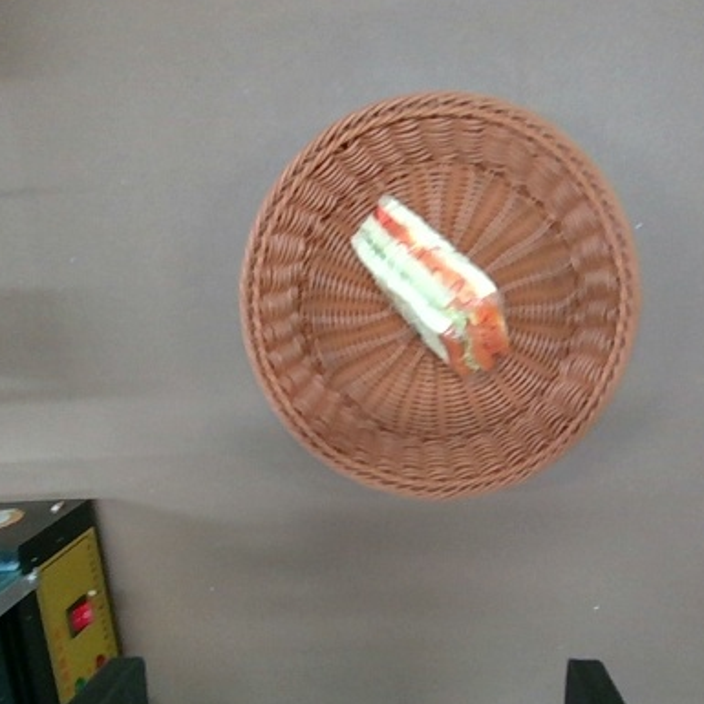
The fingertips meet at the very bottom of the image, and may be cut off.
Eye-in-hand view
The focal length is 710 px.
Q: how much sideways and how much vertical for the gripper to target the round reddish-brown basket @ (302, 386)
Answer in mm.
A: left: 74 millimeters; up: 29 millimeters
Q: how much sideways and how much vertical for the gripper to target the sandwich
Answer in mm.
A: right: 23 millimeters; up: 104 millimeters
Q: Robot self-check: advance 200 millimeters in gripper direction; still short of the sandwich?
A: yes
Q: What is the projected distance from the fingertips to the round reddish-brown basket along the approach direction? Answer in mm.
A: 412 millimeters
